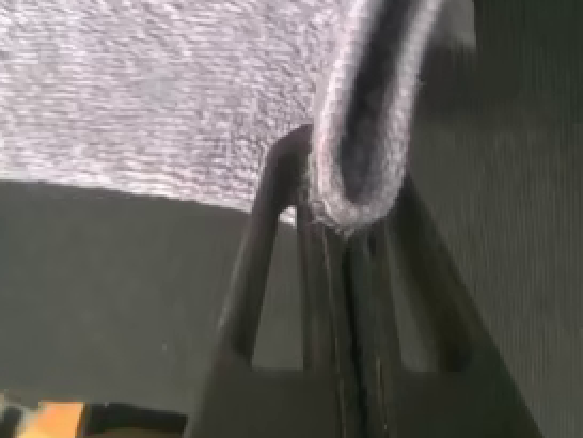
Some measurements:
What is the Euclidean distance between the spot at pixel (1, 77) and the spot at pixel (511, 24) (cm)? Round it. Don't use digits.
Thirteen centimetres.
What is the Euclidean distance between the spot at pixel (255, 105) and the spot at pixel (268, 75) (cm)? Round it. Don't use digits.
One centimetre.
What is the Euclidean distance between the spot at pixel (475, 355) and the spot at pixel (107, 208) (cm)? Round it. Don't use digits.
Sixteen centimetres.
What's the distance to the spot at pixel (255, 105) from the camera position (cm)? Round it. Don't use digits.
Seventeen centimetres.
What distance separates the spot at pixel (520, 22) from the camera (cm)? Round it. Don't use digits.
Fifteen centimetres.
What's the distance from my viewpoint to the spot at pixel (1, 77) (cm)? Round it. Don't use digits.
Nineteen centimetres.
